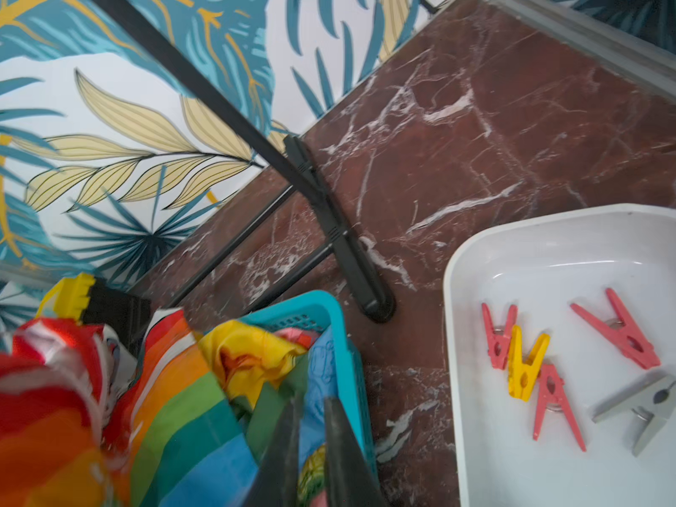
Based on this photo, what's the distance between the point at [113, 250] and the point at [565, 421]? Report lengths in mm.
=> 948
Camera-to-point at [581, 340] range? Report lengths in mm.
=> 256
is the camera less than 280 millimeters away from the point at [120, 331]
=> No.
